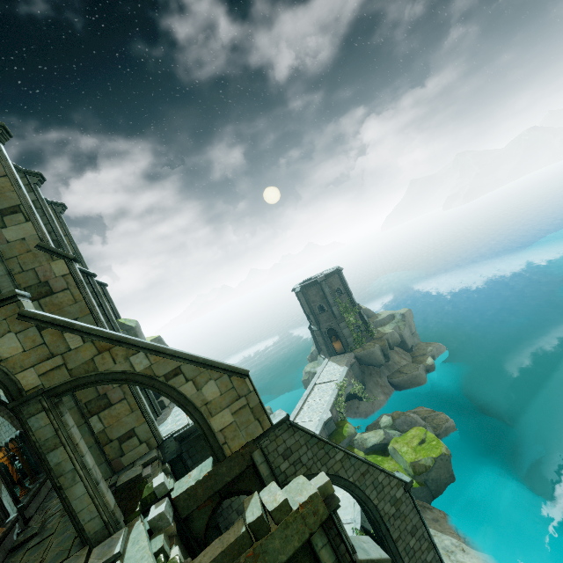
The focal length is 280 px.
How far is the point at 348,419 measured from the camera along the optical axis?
3066 centimetres

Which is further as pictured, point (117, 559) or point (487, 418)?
point (487, 418)

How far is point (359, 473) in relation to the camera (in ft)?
38.7

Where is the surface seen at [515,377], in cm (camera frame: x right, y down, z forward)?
(2818, 1162, 3397)

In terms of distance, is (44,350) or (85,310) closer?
(44,350)

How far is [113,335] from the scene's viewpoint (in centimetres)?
892

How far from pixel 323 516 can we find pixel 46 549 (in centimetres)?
917

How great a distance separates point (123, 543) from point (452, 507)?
20.5 metres

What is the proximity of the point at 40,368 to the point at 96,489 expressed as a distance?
394 cm

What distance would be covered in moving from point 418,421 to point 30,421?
83.1 ft

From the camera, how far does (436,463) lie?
58.7ft

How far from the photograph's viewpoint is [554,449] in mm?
24203

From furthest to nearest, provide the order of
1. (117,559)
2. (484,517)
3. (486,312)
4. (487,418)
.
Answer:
(486,312)
(487,418)
(484,517)
(117,559)

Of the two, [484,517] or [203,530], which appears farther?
[484,517]

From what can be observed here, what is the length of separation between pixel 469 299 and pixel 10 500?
75.7 m

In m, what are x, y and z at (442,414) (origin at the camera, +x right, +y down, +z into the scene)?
(13.73, 11.33, 23.94)

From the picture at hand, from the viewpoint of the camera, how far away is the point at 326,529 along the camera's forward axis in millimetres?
6738

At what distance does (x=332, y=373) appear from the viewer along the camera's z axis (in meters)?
30.9

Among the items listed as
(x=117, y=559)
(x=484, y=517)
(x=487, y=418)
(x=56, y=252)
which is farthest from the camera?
(x=487, y=418)

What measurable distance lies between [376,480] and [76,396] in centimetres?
1316

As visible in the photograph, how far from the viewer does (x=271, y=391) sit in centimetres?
5981

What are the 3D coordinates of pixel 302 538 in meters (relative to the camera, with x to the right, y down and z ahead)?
(0.47, 5.83, 6.38)

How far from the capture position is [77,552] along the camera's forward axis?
7.94m
